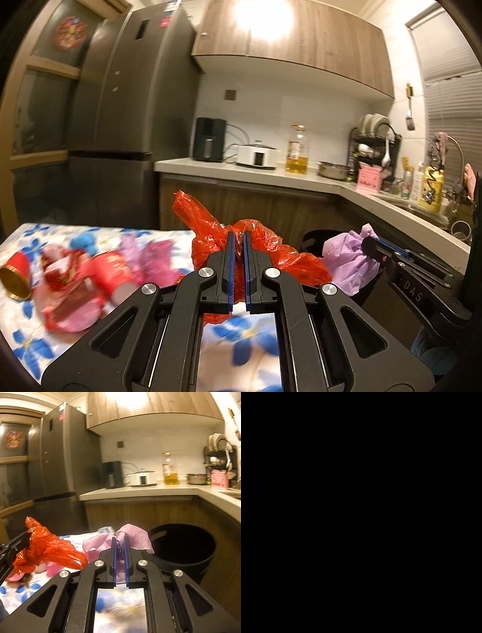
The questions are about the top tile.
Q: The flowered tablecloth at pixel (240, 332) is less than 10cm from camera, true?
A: no
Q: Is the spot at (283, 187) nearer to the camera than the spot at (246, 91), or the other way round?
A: the spot at (283, 187)
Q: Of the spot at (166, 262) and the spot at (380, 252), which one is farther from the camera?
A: the spot at (166, 262)
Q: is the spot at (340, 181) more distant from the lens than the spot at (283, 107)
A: no
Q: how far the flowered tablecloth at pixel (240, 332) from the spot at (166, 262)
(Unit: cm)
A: 15.4cm
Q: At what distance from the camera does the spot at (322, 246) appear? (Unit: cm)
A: 46.9cm
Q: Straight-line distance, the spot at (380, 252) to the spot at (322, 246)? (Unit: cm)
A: 37.4cm
